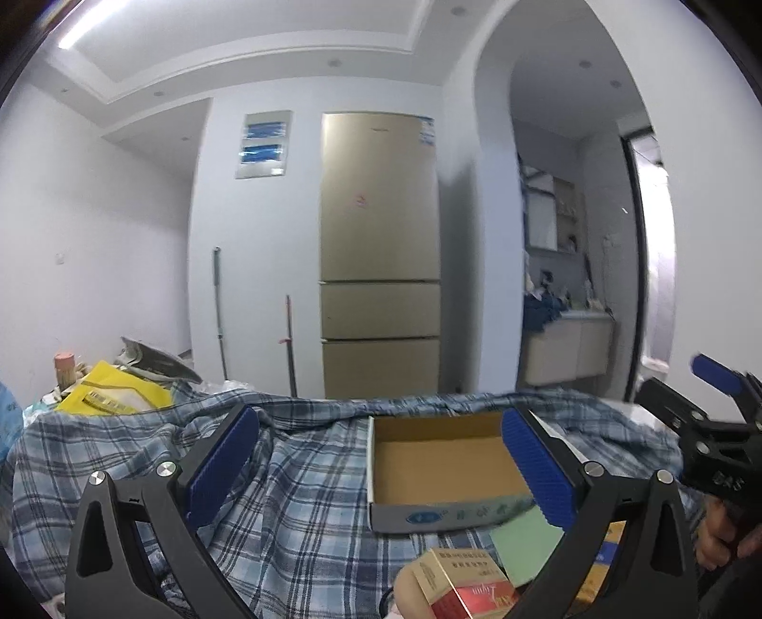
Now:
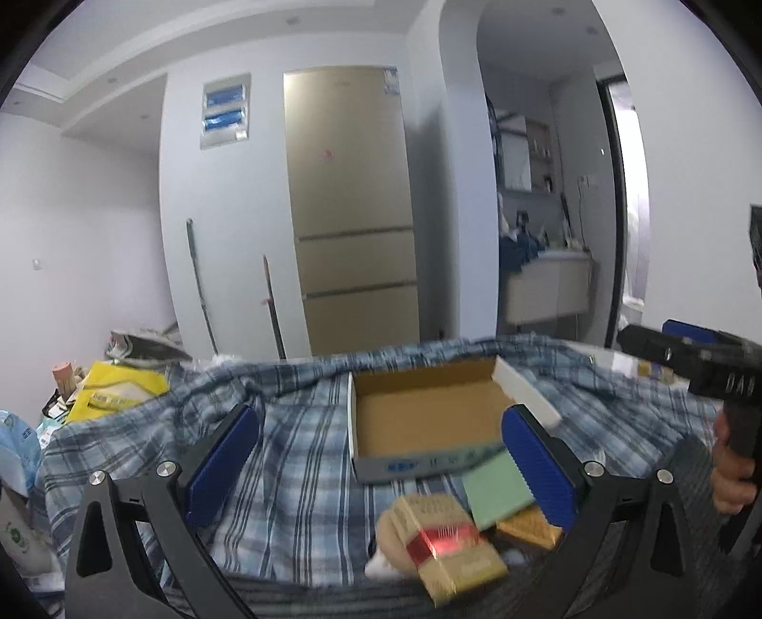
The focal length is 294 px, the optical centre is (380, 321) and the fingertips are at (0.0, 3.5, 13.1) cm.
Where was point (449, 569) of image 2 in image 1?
out of view
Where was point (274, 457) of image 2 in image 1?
[278, 494]
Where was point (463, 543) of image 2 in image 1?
[499, 601]
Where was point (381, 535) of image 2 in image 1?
[400, 591]
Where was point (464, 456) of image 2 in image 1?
[494, 510]
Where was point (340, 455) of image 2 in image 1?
[354, 500]
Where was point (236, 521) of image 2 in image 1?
[225, 555]
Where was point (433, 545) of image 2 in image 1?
[467, 603]
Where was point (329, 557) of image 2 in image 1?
[331, 611]
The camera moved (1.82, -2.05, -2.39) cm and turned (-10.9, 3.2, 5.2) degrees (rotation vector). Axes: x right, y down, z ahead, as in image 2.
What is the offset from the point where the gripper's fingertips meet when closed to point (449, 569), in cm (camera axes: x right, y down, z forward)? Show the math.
Match in image 1: out of view, so can't triangulate
Depth: about 12.6 cm
Right of the camera: about 4.1 cm
Down from the camera: about 15.0 cm
Offset = (right, down, depth) - fingertips = (4.1, 15.0, 12.6) - (0.0, 3.5, 13.1) = (4.1, 11.5, -0.5) cm
Would closing now pinch that exact spot? no
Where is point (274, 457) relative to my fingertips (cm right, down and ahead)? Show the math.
Match in image 1: (278, 494)
Lens distortion: too large to triangulate
Depth: about 29.9 cm
Right of the camera: about -12.4 cm
Down from the camera: about 15.8 cm
Offset = (right, down, depth) - fingertips = (-12.4, 15.8, 29.9) - (0.0, 3.5, 13.1) = (-12.4, 12.3, 16.8) cm
Would closing now pinch that exact spot? no
